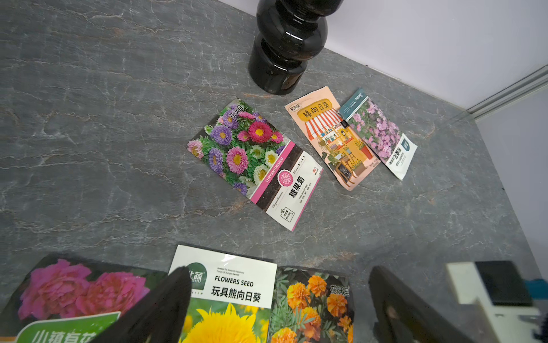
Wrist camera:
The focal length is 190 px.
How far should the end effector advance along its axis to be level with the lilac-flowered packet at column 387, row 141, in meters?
The lilac-flowered packet at column 387, row 141 is 0.306 m ahead.
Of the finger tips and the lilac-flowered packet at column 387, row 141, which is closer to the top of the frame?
The lilac-flowered packet at column 387, row 141 is closer to the top edge than the finger tips.
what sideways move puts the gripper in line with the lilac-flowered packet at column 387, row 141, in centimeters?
Roughly 22.2 cm to the right for the lilac-flowered packet at column 387, row 141.
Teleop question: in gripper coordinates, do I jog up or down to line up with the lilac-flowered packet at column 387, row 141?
To aim directly at the lilac-flowered packet at column 387, row 141, the end effector must shift, in its own frame, down.
